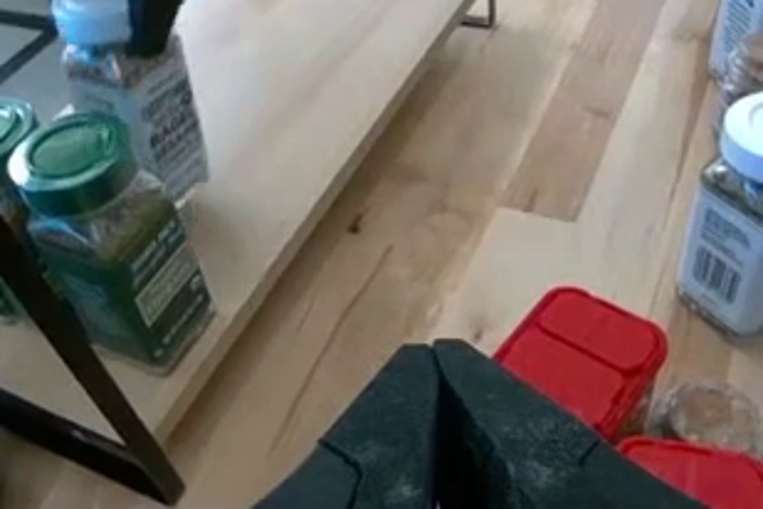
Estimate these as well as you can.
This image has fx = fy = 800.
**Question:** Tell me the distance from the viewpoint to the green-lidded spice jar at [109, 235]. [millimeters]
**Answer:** It's 288 millimeters away.

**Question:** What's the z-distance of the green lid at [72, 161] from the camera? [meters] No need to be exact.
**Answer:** Somewhere near 0.28 meters.

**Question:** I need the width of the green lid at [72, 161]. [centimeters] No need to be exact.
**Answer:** It measures about 4 centimeters.

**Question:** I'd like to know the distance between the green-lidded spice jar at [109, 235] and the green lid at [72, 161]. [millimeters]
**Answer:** About 29 millimeters.

